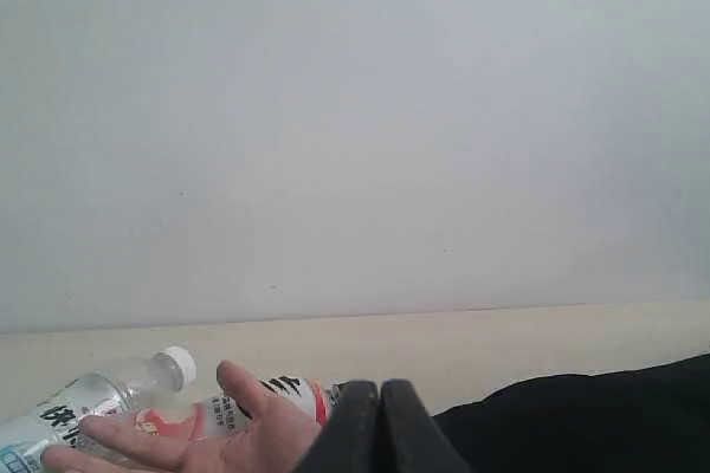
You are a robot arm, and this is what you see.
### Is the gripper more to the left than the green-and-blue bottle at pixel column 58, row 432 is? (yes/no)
No

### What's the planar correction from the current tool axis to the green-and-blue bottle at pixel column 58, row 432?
Move 22.5 centimeters to the left and 19.0 centimeters down.

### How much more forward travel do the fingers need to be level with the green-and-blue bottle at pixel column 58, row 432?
25.7 centimeters ahead.

